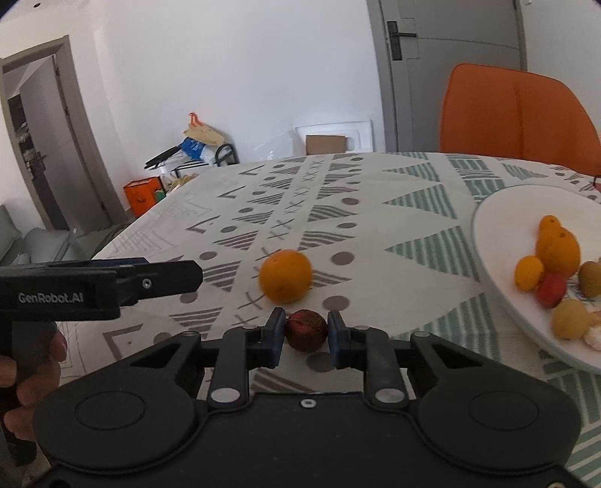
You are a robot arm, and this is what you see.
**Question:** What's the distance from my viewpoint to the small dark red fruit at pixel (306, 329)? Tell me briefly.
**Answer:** Maybe 12.3 cm.

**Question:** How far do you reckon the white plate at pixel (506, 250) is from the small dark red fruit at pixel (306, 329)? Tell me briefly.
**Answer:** Looks like 16.1 cm.

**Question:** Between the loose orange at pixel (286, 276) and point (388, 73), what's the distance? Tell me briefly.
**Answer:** Close to 149.9 cm.

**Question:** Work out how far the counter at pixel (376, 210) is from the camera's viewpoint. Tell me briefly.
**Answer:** The camera is 27.4 cm from the counter at pixel (376, 210).

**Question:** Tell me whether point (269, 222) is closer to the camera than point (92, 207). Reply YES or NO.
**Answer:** YES.

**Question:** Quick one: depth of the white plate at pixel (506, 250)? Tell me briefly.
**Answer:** It's roughly 17.3 cm from the lens.

